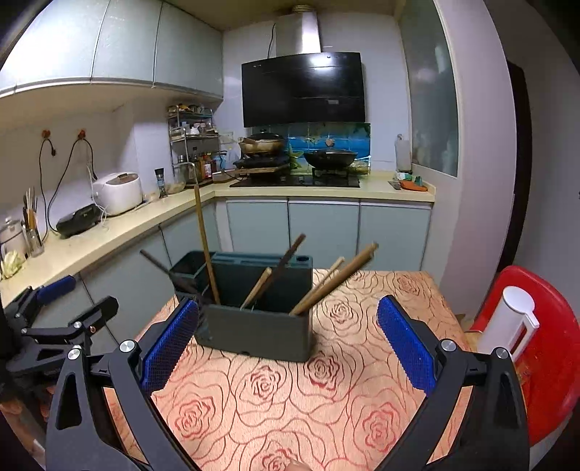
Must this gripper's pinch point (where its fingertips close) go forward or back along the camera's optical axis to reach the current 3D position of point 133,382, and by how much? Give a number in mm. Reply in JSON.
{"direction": "back", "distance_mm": 83}

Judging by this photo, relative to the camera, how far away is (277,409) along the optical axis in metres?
0.243

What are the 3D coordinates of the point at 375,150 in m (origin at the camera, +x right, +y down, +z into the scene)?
(0.611, -0.606, 1.394)

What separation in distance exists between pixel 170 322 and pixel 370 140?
160.3 centimetres

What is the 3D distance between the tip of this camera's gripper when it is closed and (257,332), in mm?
205

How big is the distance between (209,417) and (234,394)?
56 mm

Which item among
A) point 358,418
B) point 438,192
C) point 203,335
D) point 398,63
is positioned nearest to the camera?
point 358,418

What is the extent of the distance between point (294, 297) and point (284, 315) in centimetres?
4.0

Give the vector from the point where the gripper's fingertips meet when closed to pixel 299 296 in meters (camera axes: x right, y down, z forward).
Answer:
(0.015, 0.048, 0.183)

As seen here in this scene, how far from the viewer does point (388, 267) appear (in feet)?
3.694

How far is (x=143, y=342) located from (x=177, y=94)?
151.5cm

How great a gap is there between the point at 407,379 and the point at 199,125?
1.703 m

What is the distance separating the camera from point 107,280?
575 mm

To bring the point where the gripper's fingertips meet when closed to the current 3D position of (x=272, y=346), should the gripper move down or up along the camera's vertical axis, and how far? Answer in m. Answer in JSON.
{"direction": "down", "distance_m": 0.130}

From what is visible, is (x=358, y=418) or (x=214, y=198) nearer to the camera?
(x=358, y=418)

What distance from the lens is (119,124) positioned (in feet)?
3.107

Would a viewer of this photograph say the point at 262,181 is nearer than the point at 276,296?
No

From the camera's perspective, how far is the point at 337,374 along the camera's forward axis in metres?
0.293

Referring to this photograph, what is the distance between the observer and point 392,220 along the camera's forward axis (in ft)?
3.349

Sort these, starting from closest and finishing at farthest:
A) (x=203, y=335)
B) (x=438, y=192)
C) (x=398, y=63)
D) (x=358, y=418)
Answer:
(x=358, y=418) → (x=203, y=335) → (x=438, y=192) → (x=398, y=63)

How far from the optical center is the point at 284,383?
0.286 m

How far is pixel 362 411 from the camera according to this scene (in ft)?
0.739

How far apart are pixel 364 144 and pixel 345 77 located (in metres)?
0.495

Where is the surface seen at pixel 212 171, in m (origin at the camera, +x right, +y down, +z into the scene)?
(-0.545, -0.478, 1.507)

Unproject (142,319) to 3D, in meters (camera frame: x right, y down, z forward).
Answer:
(-0.595, 0.337, 0.729)

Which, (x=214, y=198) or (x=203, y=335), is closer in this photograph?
(x=203, y=335)

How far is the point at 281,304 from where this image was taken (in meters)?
0.322
